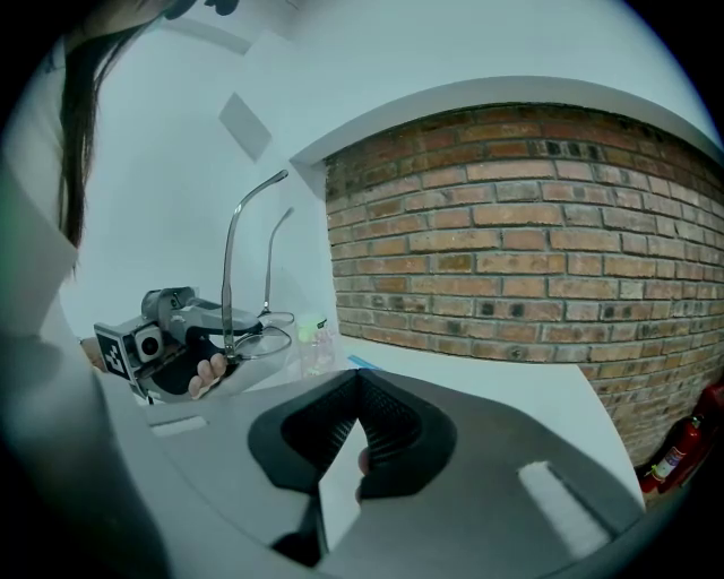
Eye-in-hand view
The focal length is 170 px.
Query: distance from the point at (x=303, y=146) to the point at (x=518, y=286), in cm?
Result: Around 73.7 cm, point to point.
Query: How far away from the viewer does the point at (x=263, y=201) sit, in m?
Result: Somewhere near 0.481 m.
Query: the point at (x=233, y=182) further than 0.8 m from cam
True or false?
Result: false
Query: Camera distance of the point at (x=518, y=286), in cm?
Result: It's roughly 34.5 cm from the lens.
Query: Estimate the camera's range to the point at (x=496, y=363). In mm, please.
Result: 372 mm from the camera.
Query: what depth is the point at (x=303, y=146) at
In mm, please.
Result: The point at (x=303, y=146) sits about 431 mm away.
